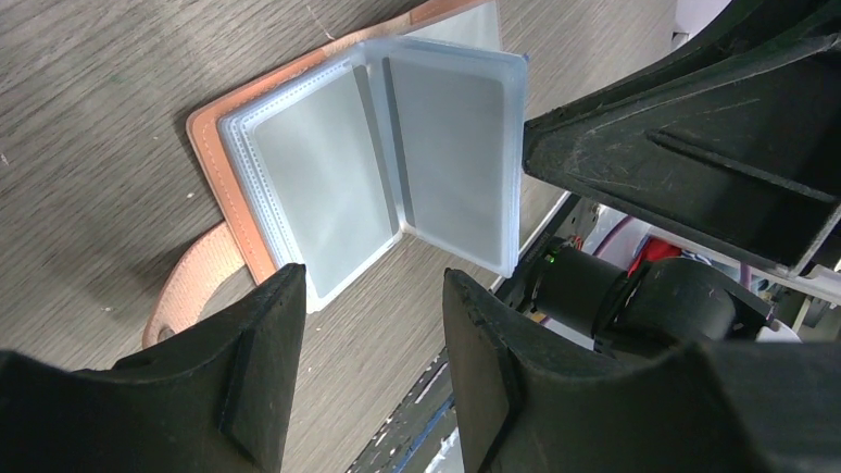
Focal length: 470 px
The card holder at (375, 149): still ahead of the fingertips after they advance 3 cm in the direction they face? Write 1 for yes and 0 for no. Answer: 1
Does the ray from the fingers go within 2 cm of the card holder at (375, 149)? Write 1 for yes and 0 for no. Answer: 1
